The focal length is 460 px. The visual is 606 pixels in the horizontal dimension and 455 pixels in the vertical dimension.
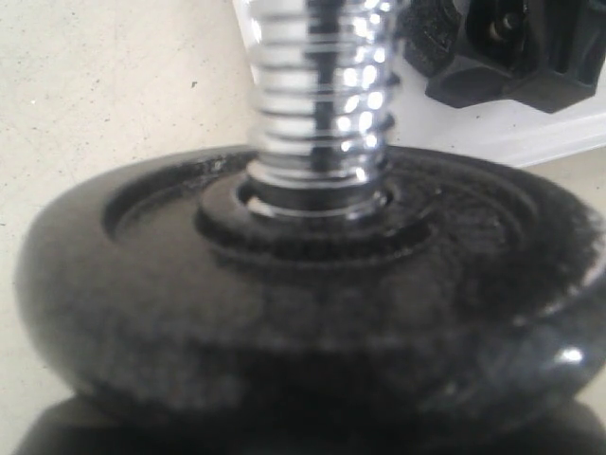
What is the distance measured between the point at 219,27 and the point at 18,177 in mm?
126

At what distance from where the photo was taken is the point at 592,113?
25.6 centimetres

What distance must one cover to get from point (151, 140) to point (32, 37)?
0.08m

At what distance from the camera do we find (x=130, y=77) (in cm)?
24.3

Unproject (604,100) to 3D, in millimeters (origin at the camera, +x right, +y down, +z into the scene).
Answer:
(166, -58, 258)

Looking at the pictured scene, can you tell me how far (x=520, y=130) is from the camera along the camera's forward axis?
9.87 inches

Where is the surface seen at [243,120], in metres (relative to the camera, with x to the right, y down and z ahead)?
(-0.030, -0.044, 0.242)

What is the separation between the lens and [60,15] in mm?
247

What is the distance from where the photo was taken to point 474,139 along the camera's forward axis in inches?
9.76

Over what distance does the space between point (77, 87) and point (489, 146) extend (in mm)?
215

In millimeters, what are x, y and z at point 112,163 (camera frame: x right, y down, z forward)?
(-94, -21, 233)

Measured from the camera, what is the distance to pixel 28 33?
244 mm

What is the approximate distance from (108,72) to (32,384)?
6.03 inches

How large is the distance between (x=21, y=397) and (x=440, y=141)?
0.23 meters

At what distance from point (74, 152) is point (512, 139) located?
225 mm

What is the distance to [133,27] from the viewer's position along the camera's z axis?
0.816ft

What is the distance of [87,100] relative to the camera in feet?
0.78

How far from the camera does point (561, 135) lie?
0.826 feet
